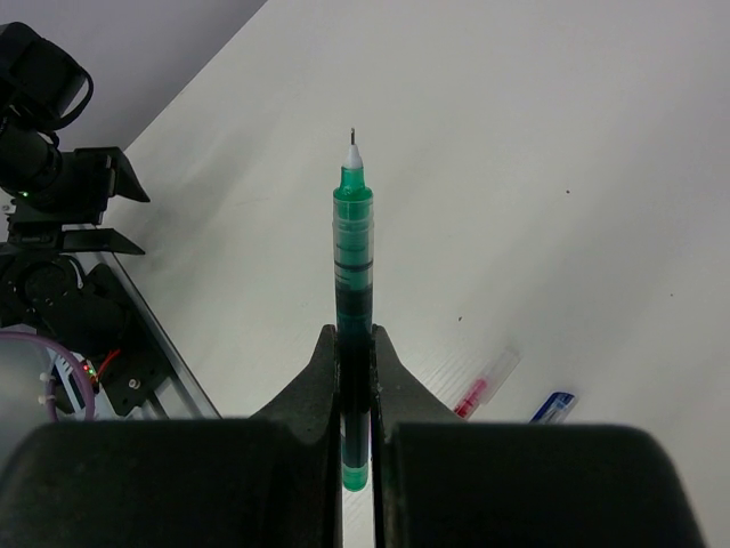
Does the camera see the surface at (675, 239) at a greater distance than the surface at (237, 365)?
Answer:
no
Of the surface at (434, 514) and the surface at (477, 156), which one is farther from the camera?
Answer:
the surface at (477, 156)
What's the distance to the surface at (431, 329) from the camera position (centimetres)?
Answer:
36.2cm
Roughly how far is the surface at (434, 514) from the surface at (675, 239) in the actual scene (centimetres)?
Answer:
36.7cm
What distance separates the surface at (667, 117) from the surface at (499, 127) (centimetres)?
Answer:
13.3cm
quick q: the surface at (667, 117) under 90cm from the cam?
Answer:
yes
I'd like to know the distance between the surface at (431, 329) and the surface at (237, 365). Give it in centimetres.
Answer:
18.7cm
